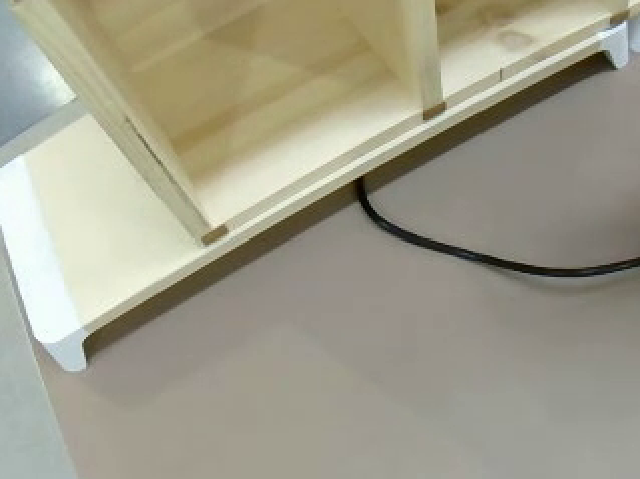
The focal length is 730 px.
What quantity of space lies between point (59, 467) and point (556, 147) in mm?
1195

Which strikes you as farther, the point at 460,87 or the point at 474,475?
the point at 460,87

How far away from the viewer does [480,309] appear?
0.54 metres

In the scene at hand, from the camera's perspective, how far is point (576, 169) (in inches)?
22.52

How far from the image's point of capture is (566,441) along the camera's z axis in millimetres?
482

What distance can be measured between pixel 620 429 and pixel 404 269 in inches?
8.09

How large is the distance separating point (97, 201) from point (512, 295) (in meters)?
0.34

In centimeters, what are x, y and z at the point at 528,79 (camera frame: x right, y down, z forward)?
(16.6, -13.2, 56.2)

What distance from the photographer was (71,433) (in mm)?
562

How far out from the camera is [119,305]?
0.54 metres

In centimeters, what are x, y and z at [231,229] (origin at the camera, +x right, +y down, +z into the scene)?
(-6.6, -0.8, 54.2)

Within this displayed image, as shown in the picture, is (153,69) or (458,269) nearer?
(458,269)

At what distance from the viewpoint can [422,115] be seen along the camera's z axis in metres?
0.55

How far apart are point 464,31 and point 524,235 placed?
172mm

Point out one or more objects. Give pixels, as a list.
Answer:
- cable [548, 271]

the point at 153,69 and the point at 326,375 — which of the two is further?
the point at 153,69

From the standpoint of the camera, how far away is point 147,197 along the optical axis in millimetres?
579

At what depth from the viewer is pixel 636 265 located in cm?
52.0
